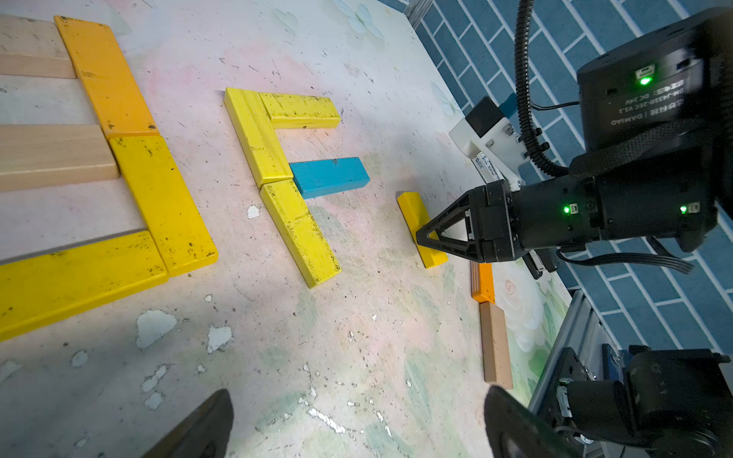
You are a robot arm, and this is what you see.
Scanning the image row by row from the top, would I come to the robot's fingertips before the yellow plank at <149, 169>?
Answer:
no
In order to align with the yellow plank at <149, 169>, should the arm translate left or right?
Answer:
left
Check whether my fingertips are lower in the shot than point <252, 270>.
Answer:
yes
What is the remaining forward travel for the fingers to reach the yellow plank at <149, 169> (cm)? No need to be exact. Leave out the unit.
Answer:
11
